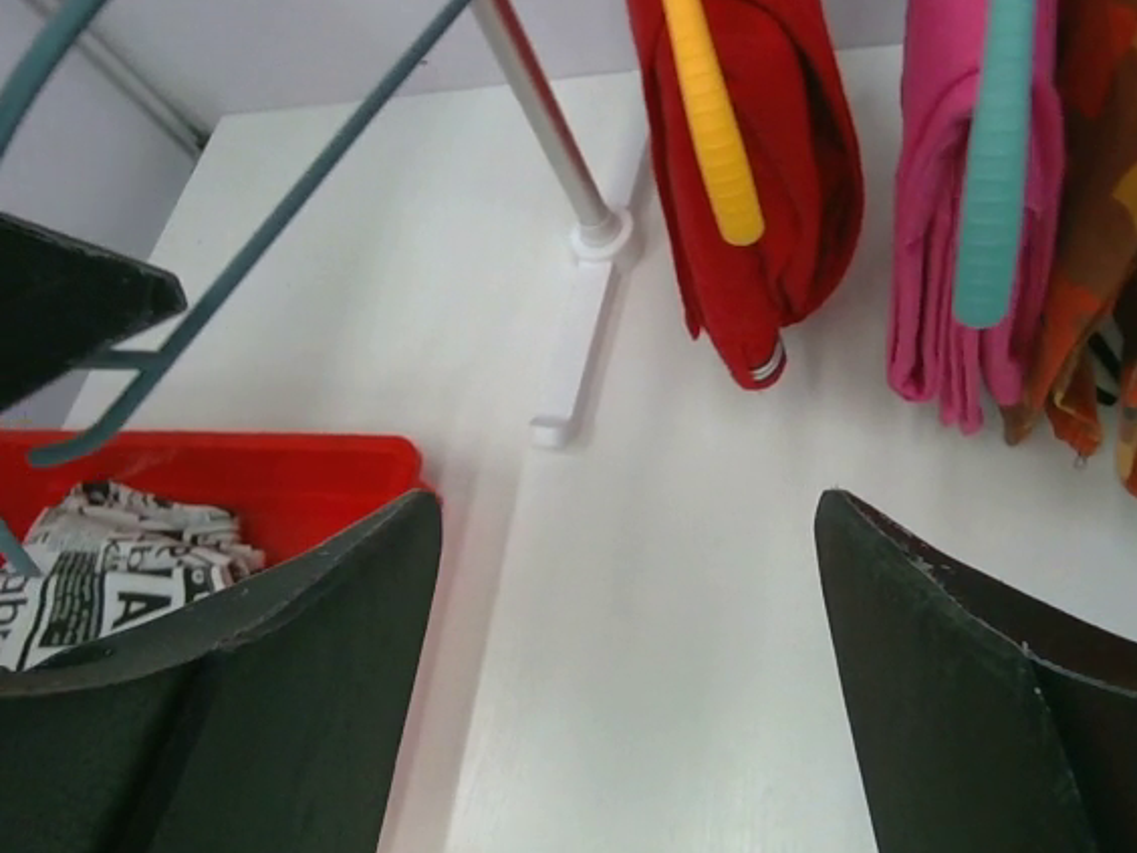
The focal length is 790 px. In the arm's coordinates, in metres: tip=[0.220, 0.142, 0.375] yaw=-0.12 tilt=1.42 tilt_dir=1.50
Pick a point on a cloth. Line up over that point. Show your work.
Cloth: at (740, 291)
Where the gripper would land: (801, 747)
Gap right in the image: about 0.003 m
Gap up in the image: about 0.203 m
Image right, in the arm's axes = (cos(yaw), sin(yaw)) = (cos(-0.12), sin(-0.12)) = (0.993, -0.120)
Image up, in the arm's axes = (-sin(yaw), cos(yaw)) = (0.120, 0.993)
Move = gap right * image right + gap up * image up = 0.003 * (0.993, -0.120) + 0.203 * (0.120, 0.993) = (0.027, 0.201) m
Goal = tip + move = (0.220, 0.142) + (0.027, 0.201) = (0.247, 0.343) m
Length of the move = sqrt(0.027^2 + 0.201^2) = 0.203 m
Lined up already (within 0.02 m)? 0.203 >= 0.02, so no
